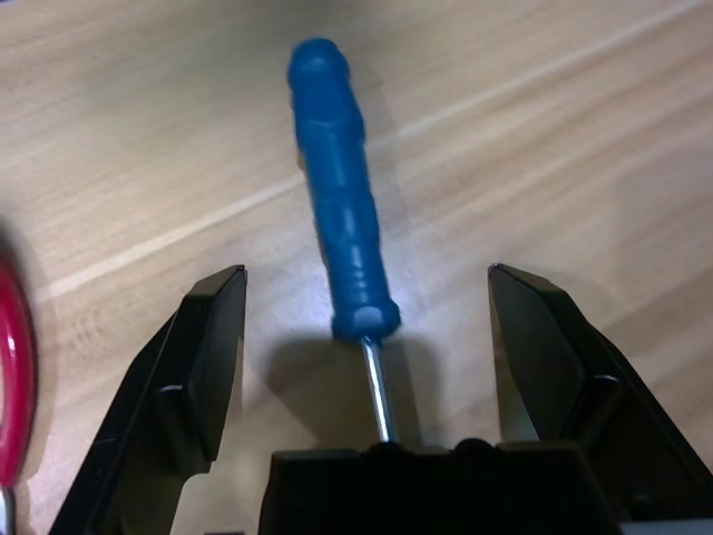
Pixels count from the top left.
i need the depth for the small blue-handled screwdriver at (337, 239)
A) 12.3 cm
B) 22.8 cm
A
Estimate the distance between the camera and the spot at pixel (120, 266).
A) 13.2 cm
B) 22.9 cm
A
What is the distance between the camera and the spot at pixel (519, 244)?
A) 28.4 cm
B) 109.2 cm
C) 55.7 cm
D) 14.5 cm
D
